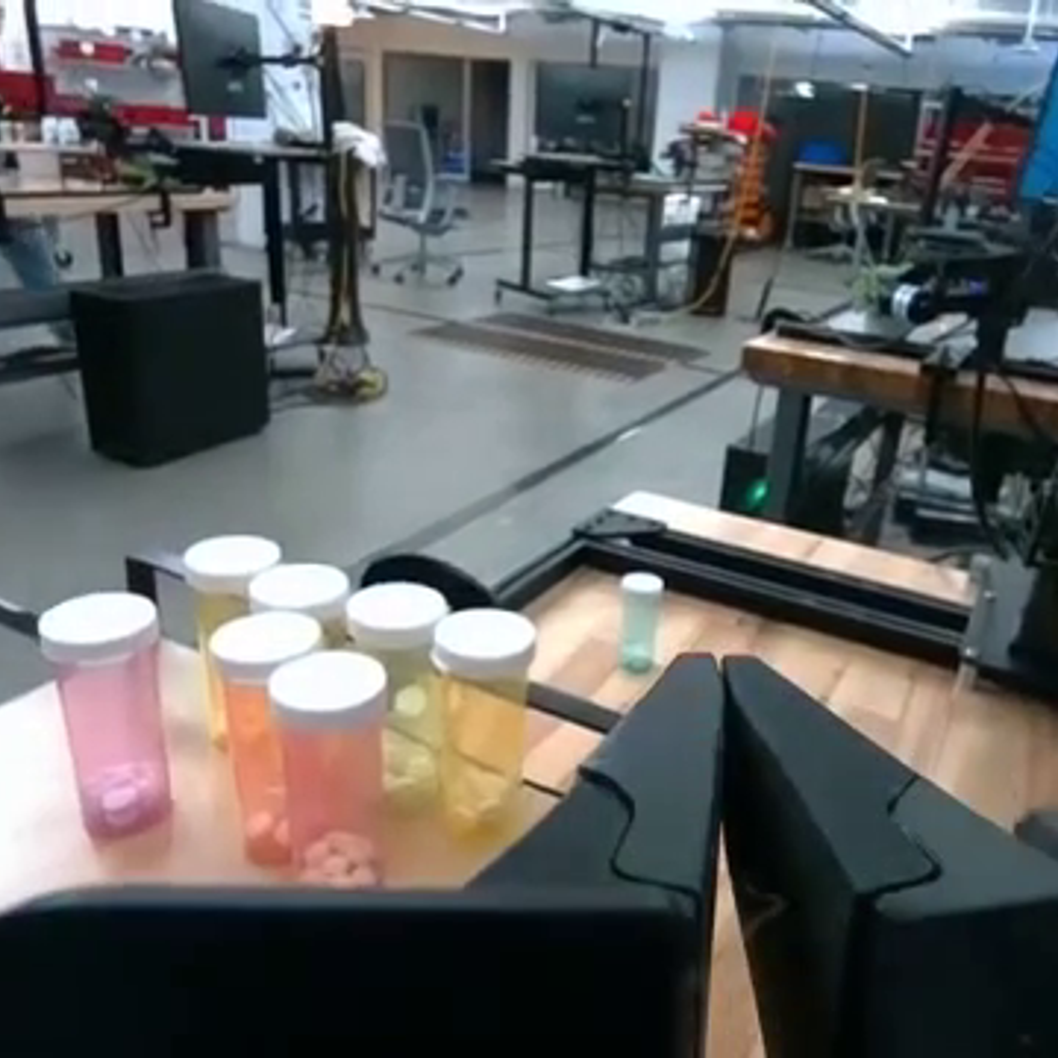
- Someone wants to drag the pink bottle at (101,627) to the pale blue-green bottle at (645,586). Do they drag it right or left in the picture?
A) left
B) right
- B)
- Seen from the camera, does the pale blue-green bottle at (645,586) appear closer or farther than the pink bottle at (101,627)?
A) farther
B) closer
- A)
